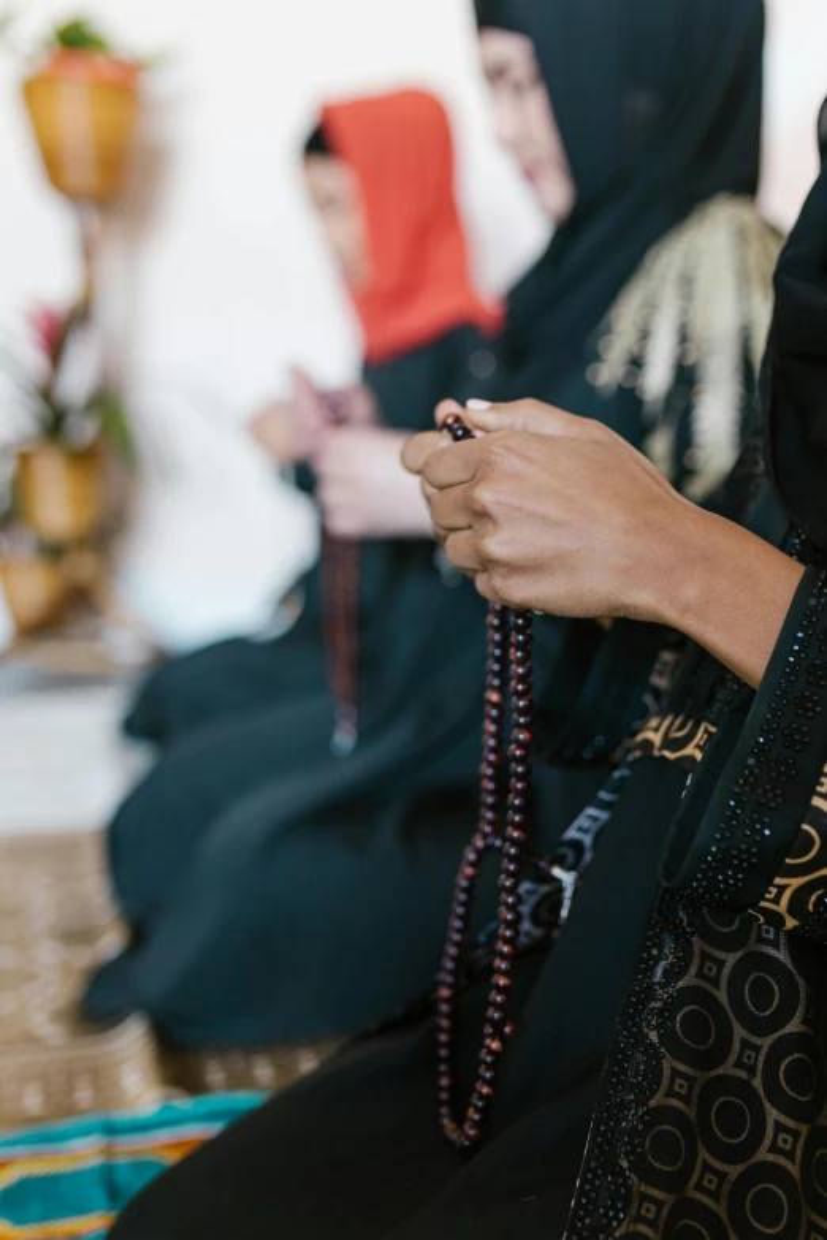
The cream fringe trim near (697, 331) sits 127 cm from the camera.
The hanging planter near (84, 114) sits 215 cm from the camera.
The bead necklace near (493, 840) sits 106 cm from the camera.
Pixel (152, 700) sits 201 cm from the camera.
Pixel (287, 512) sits 255 cm from the camera.
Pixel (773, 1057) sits 92 cm from the camera.
